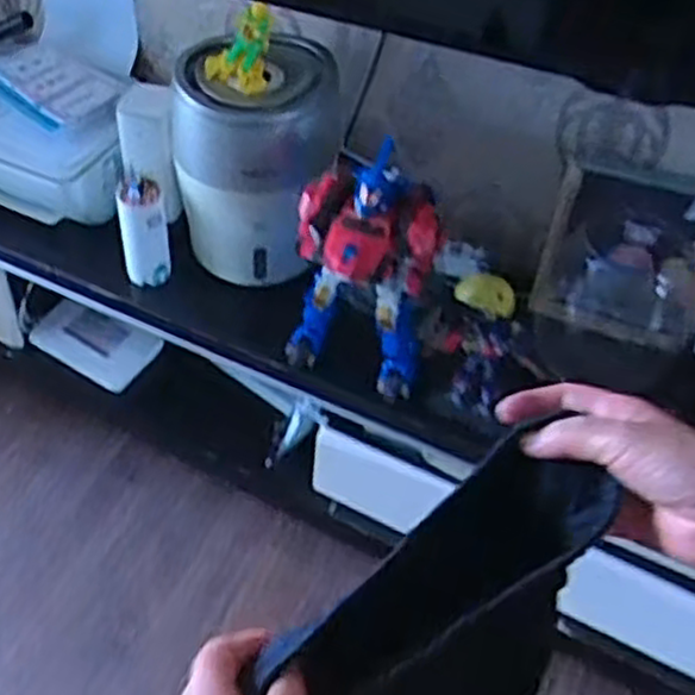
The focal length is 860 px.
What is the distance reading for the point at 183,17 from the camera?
1.253 meters

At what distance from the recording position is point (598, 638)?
1.273 metres

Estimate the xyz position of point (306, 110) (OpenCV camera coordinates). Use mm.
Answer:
(-49, -289, 1023)

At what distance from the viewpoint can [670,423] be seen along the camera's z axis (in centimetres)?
46.7

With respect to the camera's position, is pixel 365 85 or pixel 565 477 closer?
pixel 565 477

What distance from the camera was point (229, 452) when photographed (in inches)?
55.68

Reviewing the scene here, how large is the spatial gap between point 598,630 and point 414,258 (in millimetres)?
595

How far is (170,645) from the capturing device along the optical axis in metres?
1.403

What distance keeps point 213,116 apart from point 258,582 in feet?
2.601

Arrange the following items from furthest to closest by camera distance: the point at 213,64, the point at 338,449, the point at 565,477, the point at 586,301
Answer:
the point at 338,449 > the point at 586,301 > the point at 213,64 > the point at 565,477

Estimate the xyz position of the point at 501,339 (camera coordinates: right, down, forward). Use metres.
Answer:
(0.179, -0.013, 1.065)

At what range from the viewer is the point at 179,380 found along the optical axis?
1459 mm

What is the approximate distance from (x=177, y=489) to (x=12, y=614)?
31.9 cm

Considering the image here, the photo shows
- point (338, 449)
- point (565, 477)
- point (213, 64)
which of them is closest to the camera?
point (565, 477)

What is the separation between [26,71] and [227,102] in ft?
1.510

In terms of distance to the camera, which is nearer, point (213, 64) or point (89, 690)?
point (213, 64)

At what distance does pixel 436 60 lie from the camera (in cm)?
108.7

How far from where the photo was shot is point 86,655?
134.3 centimetres

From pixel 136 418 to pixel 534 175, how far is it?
29.73 inches

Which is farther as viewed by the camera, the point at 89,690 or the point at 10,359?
the point at 10,359

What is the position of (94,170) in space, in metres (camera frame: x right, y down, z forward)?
(-0.372, -0.259, 1.210)

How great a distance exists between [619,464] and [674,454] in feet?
0.088

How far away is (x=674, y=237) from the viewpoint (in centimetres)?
111.3
